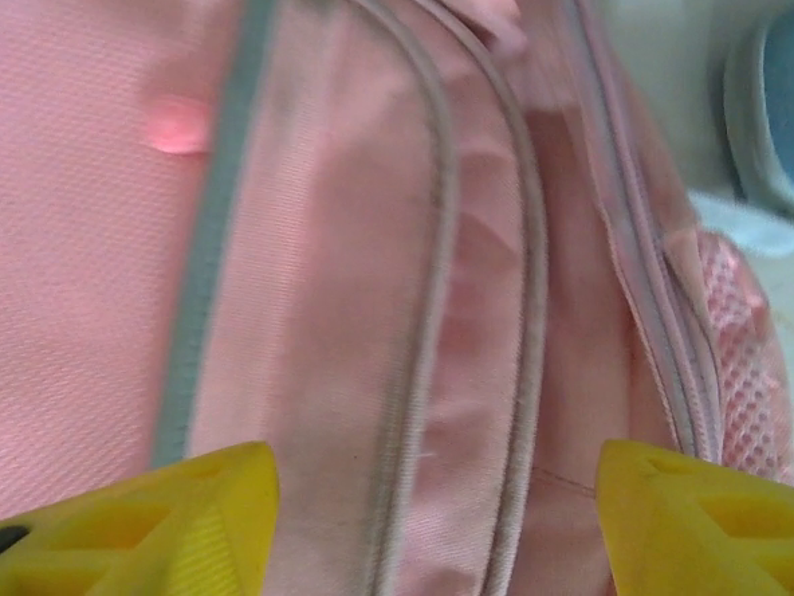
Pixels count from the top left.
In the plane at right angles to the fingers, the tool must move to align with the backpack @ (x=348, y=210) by 20 mm to the left and 31 mm up.
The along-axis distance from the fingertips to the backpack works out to 45 mm.
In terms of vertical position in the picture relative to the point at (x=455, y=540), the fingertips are further up.
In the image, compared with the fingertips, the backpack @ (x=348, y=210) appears higher.
